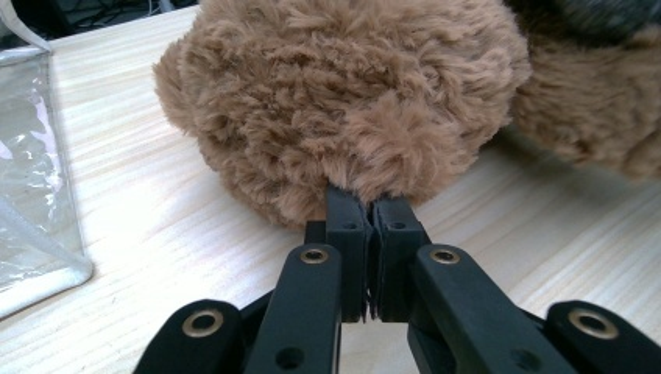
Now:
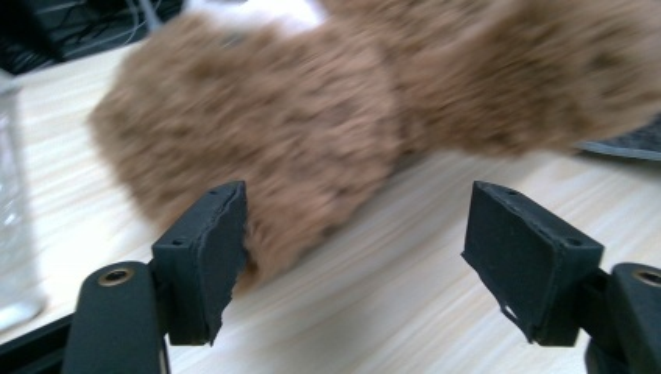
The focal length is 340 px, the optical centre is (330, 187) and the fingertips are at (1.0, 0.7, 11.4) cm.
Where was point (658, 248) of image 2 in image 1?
out of view
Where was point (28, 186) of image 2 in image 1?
[68, 148]
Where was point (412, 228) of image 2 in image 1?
[485, 206]
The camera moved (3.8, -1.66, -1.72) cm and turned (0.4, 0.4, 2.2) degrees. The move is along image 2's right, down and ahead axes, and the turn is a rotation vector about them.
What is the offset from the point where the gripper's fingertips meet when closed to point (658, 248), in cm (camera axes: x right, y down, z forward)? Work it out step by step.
Match in image 1: out of view, so can't triangulate
Estimated depth ~ 18.6 cm
Right of the camera ~ 18.1 cm
Down from the camera ~ 3.4 cm
From the fingertips = (right, down, depth) - fingertips = (18.1, 3.4, 18.6) - (1.0, 0.7, 11.4) = (17.1, 2.7, 7.2) cm
Is that point where the fingertips would close? no
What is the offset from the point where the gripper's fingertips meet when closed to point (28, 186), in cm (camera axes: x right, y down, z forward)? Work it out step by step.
Match in image 1: (68, 148)
Lens distortion: small
With the camera's turn undone = (68, 148) rotated by (-0.4, -0.4, -2.2) degrees = (63, 160)
Disparity in x = 63 - 28 = 35 px
Pixels from centre = 63 - 330 = -267 px
Depth = (focal length * move right - pixels from centre * move ahead) / disparity = (340 * 3.8 - (-267) * (-1.72)) / 35 = (1292 - 459.24) / 35 = 832.76 / 35 = 23.8 cm
Right of the camera ~ -21.4 cm
Down from the camera ~ -0.1 cm
From the fingertips = (right, down, depth) - fingertips = (-21.4, -0.1, 23.8) - (1.0, 0.7, 11.4) = (-22.4, -0.8, 12.4) cm
Is that point where the fingertips would close? no
